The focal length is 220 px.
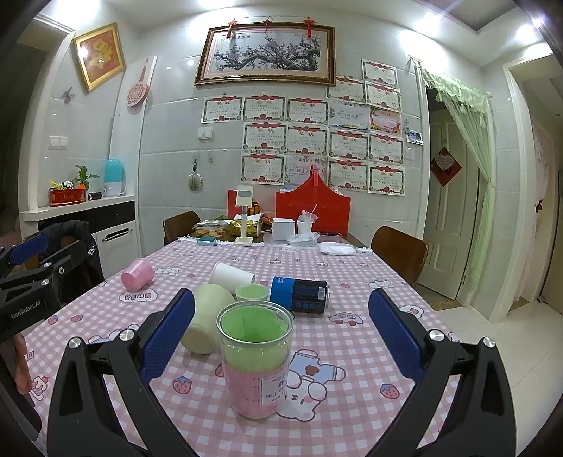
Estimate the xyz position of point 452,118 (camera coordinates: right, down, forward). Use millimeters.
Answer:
(1793, -1150, 1512)

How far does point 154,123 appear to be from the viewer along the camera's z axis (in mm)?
1277

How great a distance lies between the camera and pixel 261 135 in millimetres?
1285

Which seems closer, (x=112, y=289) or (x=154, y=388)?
(x=154, y=388)

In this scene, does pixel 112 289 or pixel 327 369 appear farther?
pixel 112 289

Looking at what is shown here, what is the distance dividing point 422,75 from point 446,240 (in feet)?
5.31

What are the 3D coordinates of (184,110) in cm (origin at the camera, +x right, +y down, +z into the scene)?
(-68.2, -83.2, 125.7)

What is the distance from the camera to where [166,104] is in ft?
4.09

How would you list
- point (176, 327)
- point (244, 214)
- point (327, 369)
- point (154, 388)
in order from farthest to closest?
point (244, 214)
point (327, 369)
point (154, 388)
point (176, 327)

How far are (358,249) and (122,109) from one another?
195.5cm

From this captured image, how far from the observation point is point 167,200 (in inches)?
54.77

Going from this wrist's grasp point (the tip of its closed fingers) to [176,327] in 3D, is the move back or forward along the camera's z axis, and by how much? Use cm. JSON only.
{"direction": "back", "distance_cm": 4.4}

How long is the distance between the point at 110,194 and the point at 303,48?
173.2 centimetres

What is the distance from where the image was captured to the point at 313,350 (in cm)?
30.4

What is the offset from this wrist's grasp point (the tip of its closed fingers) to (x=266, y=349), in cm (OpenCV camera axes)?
(-1.3, 5.8, 2.2)

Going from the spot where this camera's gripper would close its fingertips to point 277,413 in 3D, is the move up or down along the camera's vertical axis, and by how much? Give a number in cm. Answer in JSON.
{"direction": "down", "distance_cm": 17.9}

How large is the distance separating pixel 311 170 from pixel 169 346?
4.305 ft

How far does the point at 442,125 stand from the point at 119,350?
2.66 meters

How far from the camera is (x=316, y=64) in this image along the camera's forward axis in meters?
1.15

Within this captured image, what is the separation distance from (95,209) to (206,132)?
2.923ft

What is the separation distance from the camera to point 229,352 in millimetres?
154

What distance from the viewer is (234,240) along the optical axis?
0.92 metres

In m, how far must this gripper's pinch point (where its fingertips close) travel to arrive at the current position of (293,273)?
0.50

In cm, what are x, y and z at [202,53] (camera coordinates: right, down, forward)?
(-58.5, -129.9, 113.9)

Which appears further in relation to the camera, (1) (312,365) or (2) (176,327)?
(1) (312,365)

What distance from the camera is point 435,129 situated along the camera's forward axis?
5.735 feet

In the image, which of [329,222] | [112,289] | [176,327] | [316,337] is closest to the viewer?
[176,327]
